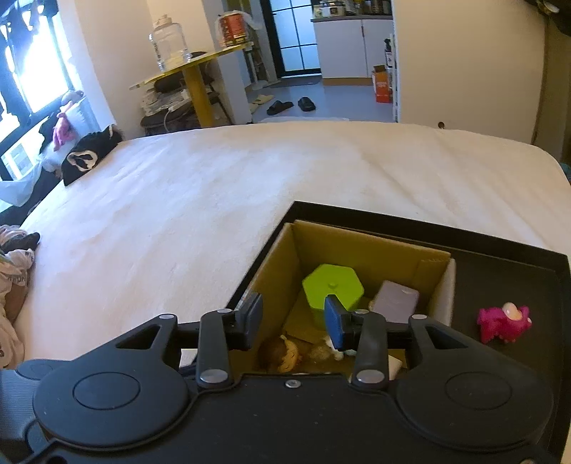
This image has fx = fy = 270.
Work out how far the black tray seen at (x=500, y=264) is from the camera's viewpoint. Report lengths in centimeters. Answer in JSON.

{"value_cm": 27.8}

Which is the more faraway one, the surface at (x=339, y=112) or the lilac block seen at (x=396, y=296)? Answer in JSON.

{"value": "surface at (x=339, y=112)"}

what is distance of the brown-haired doll seen at (x=282, y=352) to the camera
Report lengths in centimeters. Answer in JSON.

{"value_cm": 22.9}

Estimate the camera's range to the surface at (x=207, y=302). Report lengths in centimeters. Answer in JSON.

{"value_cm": 33.0}

How far is the cardboard box seen at (x=368, y=243) from me, looking through this camera (centimeters)? Answer in JSON.

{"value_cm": 23.1}

I want to know how far the white bed seen at (x=178, y=200) is from the camera. Report lengths in centimeters. Answer in JSON.

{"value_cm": 52.9}

What depth does the camera see the green hexagonal container seen at (x=334, y=286) at (centimeters)? Answer in JSON.

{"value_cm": 24.8}

